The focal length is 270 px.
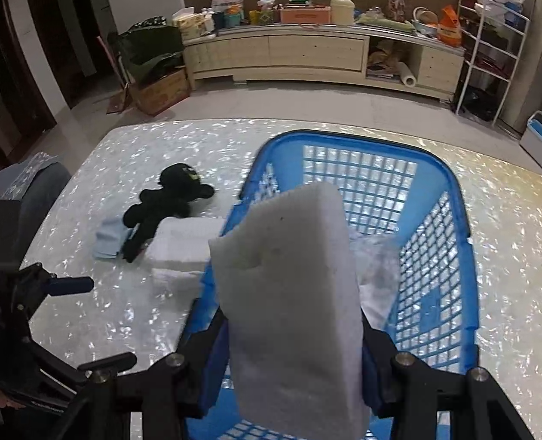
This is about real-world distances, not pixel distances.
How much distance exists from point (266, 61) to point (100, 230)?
1397mm

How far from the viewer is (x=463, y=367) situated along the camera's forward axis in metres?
0.104

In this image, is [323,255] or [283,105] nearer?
[323,255]

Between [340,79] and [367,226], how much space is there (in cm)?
138.9

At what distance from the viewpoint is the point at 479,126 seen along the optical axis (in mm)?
1136

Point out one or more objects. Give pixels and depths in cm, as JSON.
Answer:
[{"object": "cream sideboard", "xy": [313, 56], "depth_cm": 127.5}]

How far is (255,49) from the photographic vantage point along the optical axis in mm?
1299

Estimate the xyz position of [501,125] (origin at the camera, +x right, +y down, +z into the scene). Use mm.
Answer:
(1461, -660, 1127)

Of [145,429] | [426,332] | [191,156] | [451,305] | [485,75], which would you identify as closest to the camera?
[145,429]

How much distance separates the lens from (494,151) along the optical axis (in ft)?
3.316

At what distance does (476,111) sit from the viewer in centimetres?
116.8

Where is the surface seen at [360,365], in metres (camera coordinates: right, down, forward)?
(0.027, 0.045, 0.069)

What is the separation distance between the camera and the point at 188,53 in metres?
1.356

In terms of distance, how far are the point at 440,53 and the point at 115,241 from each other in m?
1.647

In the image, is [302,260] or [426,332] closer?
[302,260]

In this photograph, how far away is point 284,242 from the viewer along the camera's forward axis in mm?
74

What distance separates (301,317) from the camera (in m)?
0.070

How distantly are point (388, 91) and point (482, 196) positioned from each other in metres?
1.324
